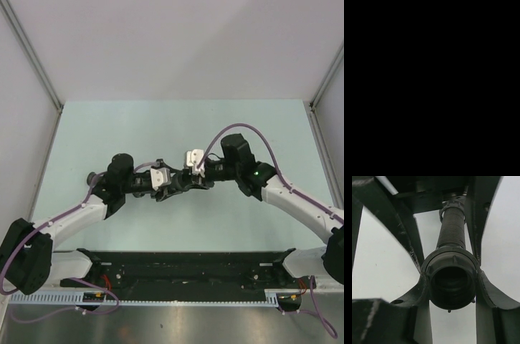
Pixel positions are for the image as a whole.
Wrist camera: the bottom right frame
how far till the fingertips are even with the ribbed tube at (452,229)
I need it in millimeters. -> 80 mm
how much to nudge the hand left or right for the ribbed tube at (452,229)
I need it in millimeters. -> left by 5 mm
